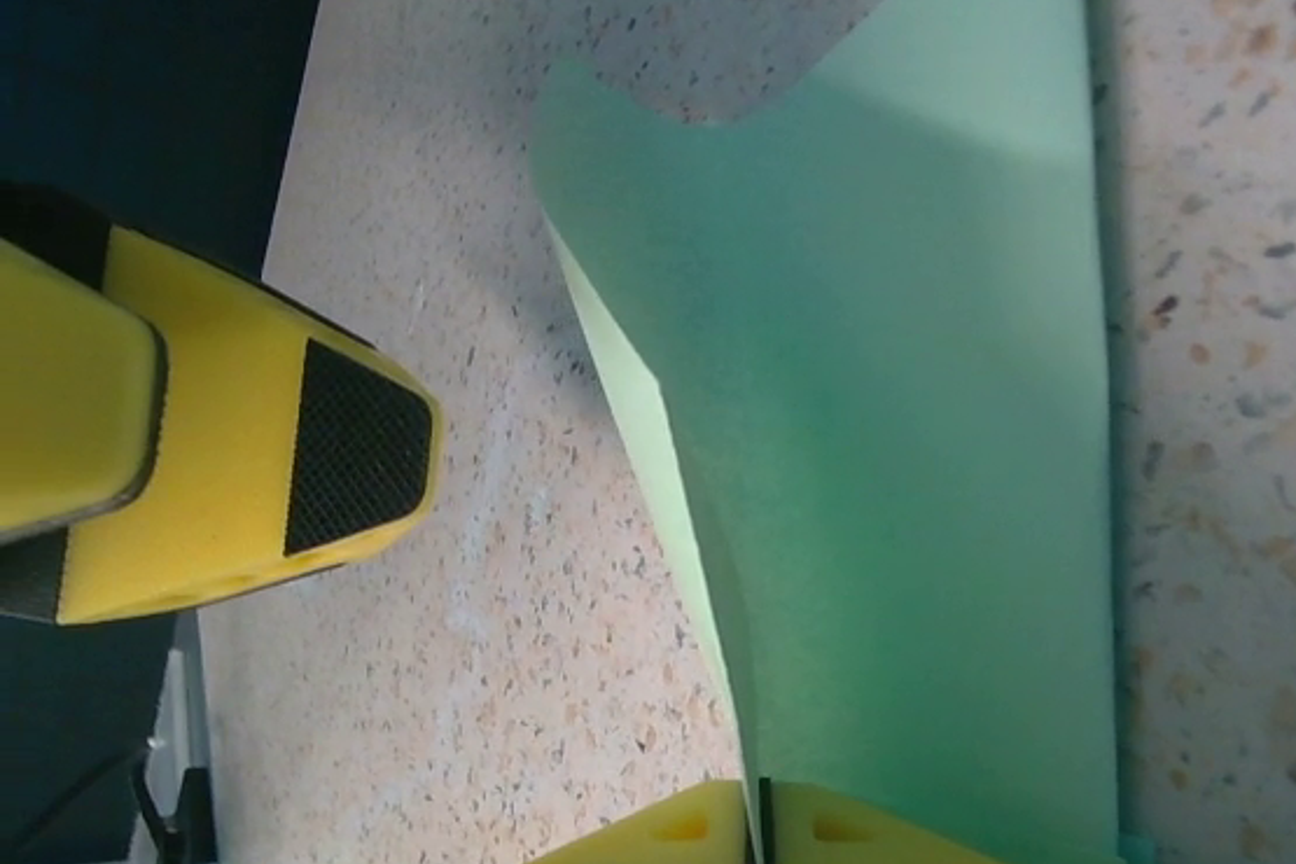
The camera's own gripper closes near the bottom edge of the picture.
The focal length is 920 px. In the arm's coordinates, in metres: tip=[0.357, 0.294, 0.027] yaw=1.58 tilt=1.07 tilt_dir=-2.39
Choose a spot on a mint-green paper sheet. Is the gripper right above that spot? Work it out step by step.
Mint-green paper sheet: pixel (837, 290)
Going straight down, the gripper lands at: (878, 820)
Offset right in the image: about -0.002 m
Offset up in the image: about 0.065 m
Image right, in the arm's axes = (cos(yaw), sin(yaw)) = (cos(1.58), sin(1.58)) = (-0.009, 1.000)
Image up, in the arm's axes = (-sin(yaw), cos(yaw)) = (-1.000, -0.009)
Move = offset right * image right + offset up * image up = -0.002 * (-0.009, 1.000) + 0.065 * (-1.000, -0.009) = (-0.065, -0.003) m
New position = tip + move = (0.357, 0.294) + (-0.065, -0.003) = (0.292, 0.291) m
Length of the move = sqrt((-0.065)^2 + (-0.003)^2) = 0.065 m
Lined up (within 0.02 m)? 0.065 >= 0.02, so no
